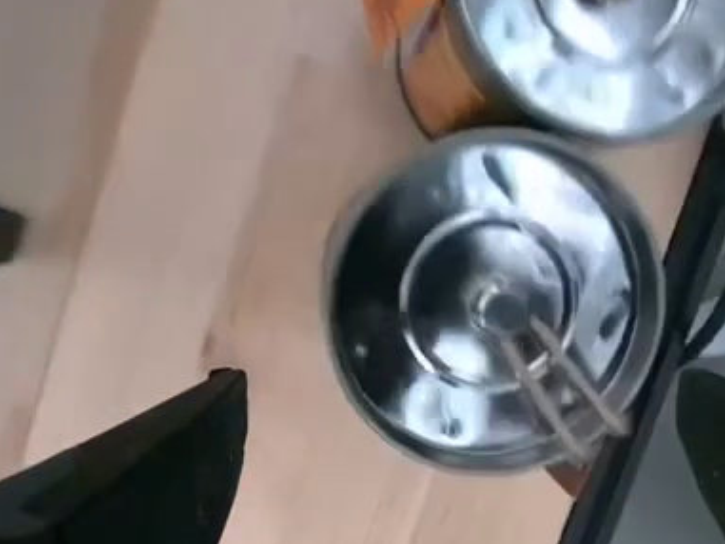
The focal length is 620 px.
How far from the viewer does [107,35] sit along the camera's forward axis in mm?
206

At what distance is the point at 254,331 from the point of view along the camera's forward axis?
0.22m

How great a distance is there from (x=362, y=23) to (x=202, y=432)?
0.536ft

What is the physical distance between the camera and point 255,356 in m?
0.22

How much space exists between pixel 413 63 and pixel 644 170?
0.328 ft

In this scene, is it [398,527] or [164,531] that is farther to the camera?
[398,527]

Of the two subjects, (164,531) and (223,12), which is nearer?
(164,531)

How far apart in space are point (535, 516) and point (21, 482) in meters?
0.21

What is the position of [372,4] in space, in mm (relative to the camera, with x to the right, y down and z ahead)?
(3, -72, 169)

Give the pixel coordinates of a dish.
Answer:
(489, 297)

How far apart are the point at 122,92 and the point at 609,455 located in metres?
0.22

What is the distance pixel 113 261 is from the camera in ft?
0.70

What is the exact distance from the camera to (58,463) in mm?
73

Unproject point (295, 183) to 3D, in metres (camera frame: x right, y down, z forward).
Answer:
(-0.022, -0.030, 0.214)

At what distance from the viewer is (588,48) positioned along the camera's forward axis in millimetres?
132

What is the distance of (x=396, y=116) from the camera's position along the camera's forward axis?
21.4 centimetres

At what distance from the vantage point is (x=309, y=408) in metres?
0.22

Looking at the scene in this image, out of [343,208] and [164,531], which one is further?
[343,208]
